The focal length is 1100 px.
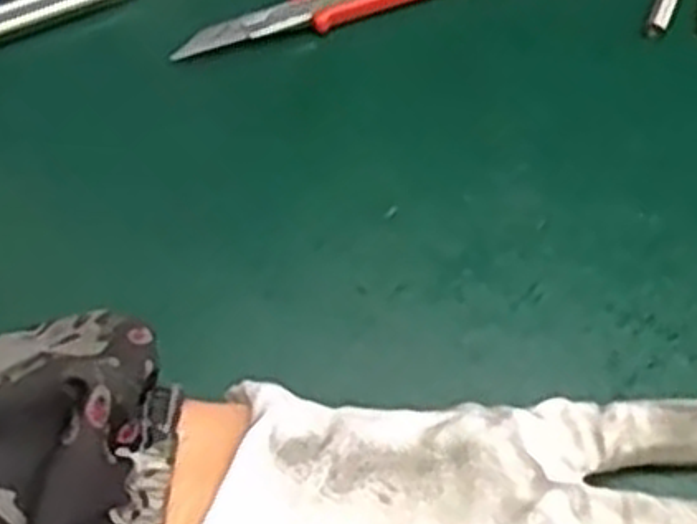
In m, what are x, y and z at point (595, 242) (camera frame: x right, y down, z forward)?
(0.076, -0.006, 0.334)

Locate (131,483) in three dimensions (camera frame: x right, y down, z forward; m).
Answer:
(-0.046, 0.048, 0.236)

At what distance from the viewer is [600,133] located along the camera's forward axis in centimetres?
35.6

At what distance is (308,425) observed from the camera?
26.4 centimetres

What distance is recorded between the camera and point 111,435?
0.23 m

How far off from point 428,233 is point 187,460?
12.4cm

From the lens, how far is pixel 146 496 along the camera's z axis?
0.24m

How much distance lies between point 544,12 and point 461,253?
0.10m

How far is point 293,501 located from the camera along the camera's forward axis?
0.810 ft

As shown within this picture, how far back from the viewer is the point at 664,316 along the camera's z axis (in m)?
0.32

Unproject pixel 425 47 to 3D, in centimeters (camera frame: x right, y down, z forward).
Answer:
(2.7, -7.4, 38.2)

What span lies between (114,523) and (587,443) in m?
0.12

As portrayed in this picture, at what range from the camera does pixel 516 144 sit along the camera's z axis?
14.09 inches

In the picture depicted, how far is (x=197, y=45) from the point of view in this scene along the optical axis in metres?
0.38

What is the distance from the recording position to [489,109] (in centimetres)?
36.7
